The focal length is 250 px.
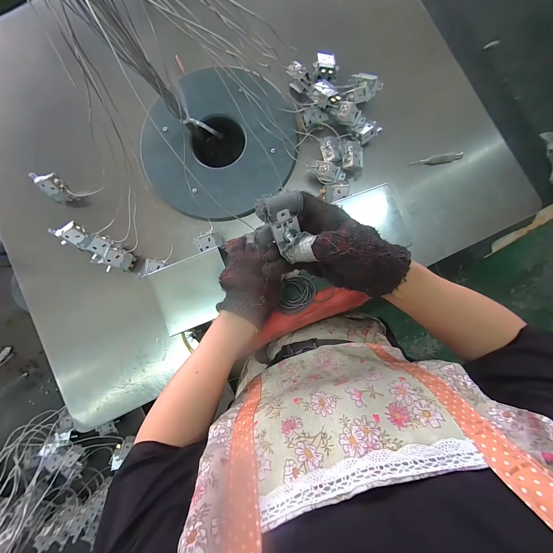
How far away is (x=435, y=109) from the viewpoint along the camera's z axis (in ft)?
1.841

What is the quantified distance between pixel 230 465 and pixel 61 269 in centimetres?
58.1

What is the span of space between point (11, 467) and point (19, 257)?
49.9 cm

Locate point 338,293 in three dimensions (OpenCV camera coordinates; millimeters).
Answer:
(115, 31, 464)

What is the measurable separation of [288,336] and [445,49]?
653mm

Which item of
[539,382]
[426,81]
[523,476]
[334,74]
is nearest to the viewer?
[523,476]

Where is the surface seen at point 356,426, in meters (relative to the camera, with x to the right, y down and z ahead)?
(0.067, 0.125, 0.209)

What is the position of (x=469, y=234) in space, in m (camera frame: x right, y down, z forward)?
(0.371, -0.081, 0.482)

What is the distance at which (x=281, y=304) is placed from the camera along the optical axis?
18.71 inches

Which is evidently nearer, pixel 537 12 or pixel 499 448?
pixel 499 448

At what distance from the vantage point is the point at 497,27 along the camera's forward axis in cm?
71.3

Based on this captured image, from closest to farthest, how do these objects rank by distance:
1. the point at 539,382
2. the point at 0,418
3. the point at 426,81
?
the point at 539,382
the point at 426,81
the point at 0,418

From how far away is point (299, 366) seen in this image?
34.1 cm

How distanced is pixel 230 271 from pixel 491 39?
3.402ft

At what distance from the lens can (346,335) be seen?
1.346 feet

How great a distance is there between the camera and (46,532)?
607mm

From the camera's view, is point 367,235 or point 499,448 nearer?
point 499,448

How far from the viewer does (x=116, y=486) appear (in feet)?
0.888

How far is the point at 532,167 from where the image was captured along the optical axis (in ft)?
2.430

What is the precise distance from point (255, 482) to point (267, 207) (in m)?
0.240

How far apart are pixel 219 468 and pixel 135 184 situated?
1.609 ft

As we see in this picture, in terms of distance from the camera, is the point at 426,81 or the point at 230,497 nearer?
the point at 230,497

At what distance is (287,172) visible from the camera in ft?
1.641
